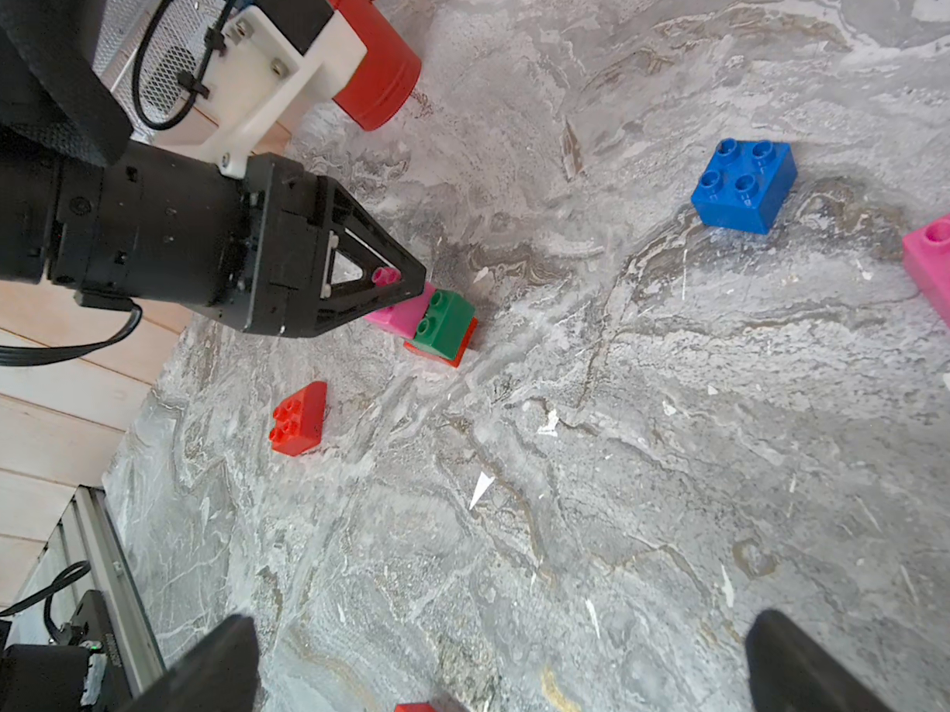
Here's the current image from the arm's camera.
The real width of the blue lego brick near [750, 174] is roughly 1.4 inches.
